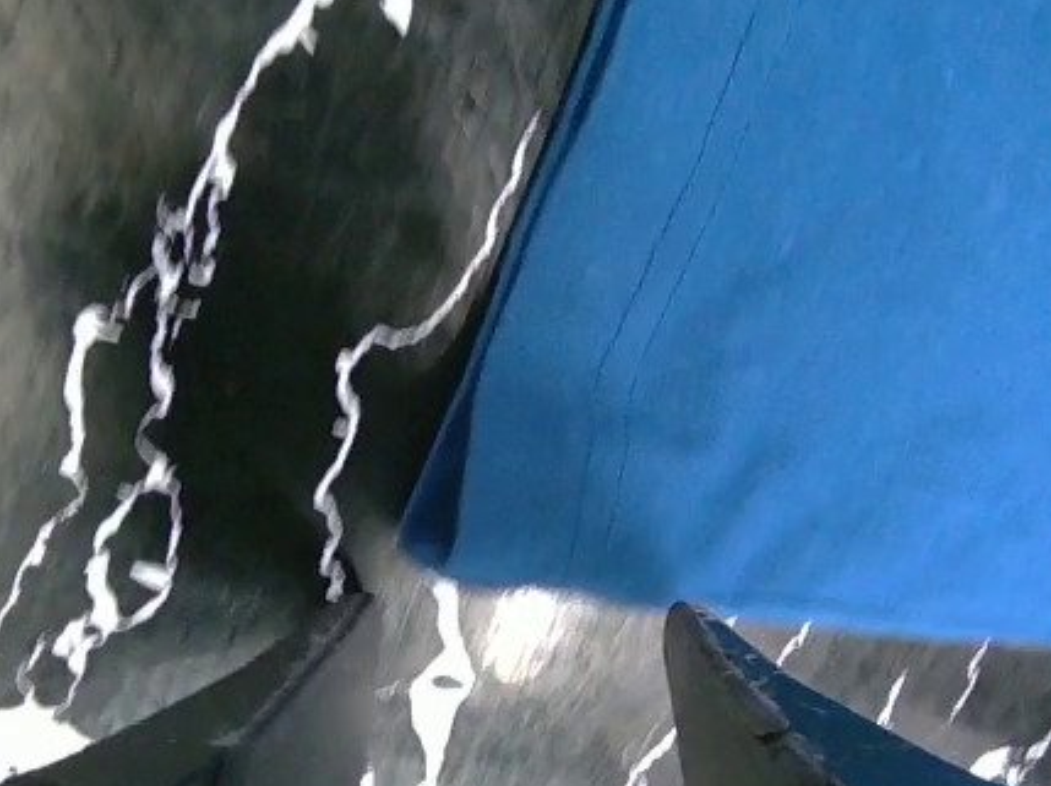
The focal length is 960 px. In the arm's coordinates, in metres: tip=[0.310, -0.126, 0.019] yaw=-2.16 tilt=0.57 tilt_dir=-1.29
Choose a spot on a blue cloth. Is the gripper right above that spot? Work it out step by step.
Blue cloth: pixel (902, 317)
Going straight down, the gripper lands at: (494, 596)
Error right in the image ≈ 0.074 m
Error up in the image ≈ 0.042 m
Image right, in the arm's axes = (cos(yaw), sin(yaw)) = (cos(-2.16), sin(-2.16)) = (-0.556, -0.831)
Image up, in the arm's axes = (-sin(yaw), cos(yaw)) = (0.831, -0.556)
Move = error right * image right + error up * image up = 0.074 * (-0.556, -0.831) + 0.042 * (0.831, -0.556) = (-0.006, -0.085) m
Target = tip + move = (0.310, -0.126) + (-0.006, -0.085) = (0.304, -0.211) m
Distance to move = sqrt((-0.006)^2 + (-0.085)^2) = 0.085 m
Lined up (within 0.02 m)? 0.085 >= 0.02, so no
